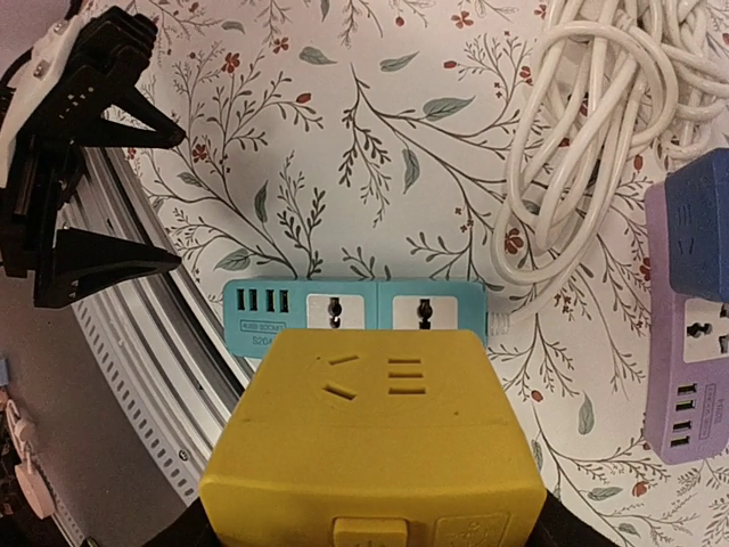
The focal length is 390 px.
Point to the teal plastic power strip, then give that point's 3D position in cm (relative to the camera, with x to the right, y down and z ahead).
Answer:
(354, 313), at (-0.6, 2.3, 20.7)

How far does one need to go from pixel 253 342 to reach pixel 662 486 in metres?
0.286

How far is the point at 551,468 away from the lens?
20.2 cm

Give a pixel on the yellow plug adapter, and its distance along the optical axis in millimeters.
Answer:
(370, 446), 63 millimeters

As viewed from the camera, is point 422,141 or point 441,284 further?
point 422,141

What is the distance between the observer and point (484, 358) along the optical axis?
91 mm

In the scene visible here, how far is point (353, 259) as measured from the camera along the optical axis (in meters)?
0.239

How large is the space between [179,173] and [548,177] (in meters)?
0.269

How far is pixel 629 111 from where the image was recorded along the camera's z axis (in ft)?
0.548

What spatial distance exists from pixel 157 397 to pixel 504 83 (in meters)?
0.359

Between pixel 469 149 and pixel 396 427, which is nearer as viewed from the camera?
pixel 396 427

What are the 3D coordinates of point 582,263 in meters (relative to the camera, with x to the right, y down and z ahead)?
(0.122, -0.004, 0.196)

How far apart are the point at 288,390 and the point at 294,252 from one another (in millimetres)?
180

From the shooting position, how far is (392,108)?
0.749 ft

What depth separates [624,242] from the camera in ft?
0.617

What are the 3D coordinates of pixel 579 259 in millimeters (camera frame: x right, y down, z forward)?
(113, -6, 185)

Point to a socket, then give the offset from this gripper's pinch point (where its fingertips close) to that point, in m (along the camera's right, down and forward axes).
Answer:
[422, 309], offset (0.027, -0.033, 0.103)

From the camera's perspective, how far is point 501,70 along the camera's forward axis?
0.674 ft

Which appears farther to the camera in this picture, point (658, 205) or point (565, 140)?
point (565, 140)

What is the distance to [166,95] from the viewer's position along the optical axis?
29.0cm
